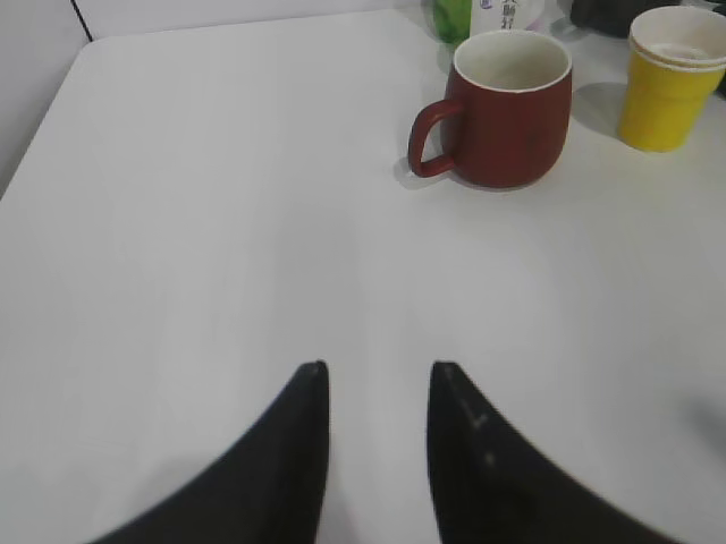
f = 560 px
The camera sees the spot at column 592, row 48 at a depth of 51.4 centimeters.
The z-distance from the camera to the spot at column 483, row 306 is 33.5 centimeters.
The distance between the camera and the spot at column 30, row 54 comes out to 53.4 centimeters.
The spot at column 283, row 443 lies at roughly 8.4 centimeters from the camera.
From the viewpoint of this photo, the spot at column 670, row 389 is 29.1 centimeters away.
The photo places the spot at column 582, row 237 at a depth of 36.5 centimeters.
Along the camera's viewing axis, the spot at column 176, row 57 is 56.0 centimeters out.
